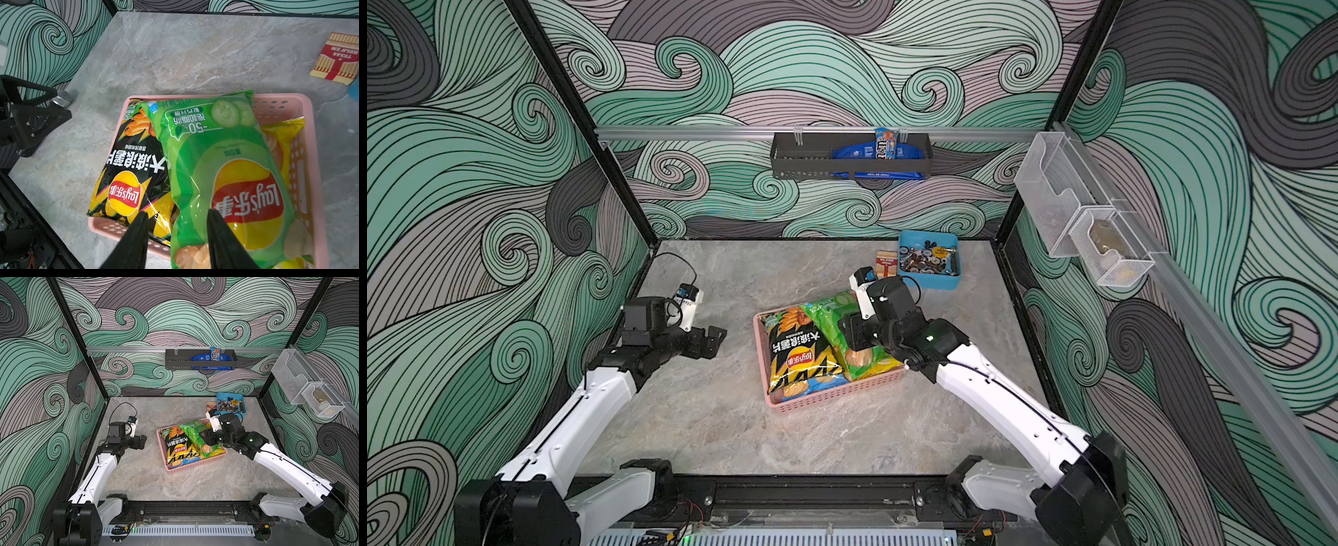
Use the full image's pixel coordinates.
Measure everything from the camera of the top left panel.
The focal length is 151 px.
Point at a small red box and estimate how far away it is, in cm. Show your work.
Pixel: (340, 58)
Edge pixels: (330, 80), (352, 35)
Apparent size = sqrt((352 - 330)^2 + (80 - 35)^2) = 50 px
Physical size: about 10.1 cm
Distance = focal length * physical size / apparent size = 151 * 10.1 / 50 = 30.5 cm
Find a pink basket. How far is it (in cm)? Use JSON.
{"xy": [305, 112], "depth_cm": 22.4}
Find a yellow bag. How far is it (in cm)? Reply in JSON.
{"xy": [282, 139], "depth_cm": 22.2}
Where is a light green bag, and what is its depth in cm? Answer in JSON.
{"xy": [225, 163], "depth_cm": 14.9}
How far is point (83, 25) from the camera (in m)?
0.61
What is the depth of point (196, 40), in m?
0.43
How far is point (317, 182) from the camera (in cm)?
19.5
